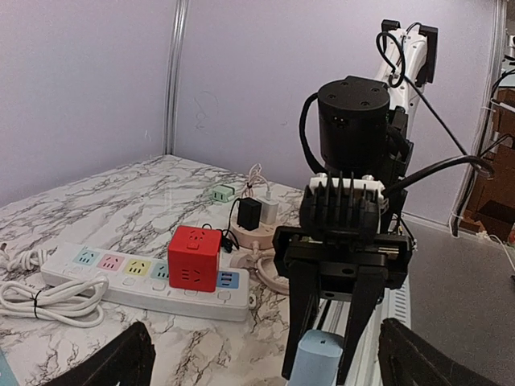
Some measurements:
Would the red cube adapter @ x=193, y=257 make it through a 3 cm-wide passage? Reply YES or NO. NO
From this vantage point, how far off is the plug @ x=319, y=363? 13.4 cm
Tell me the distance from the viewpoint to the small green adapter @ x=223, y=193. 64.8 cm
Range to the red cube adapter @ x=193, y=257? 29.9 cm
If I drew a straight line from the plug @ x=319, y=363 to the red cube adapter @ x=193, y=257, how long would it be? 20.1 cm
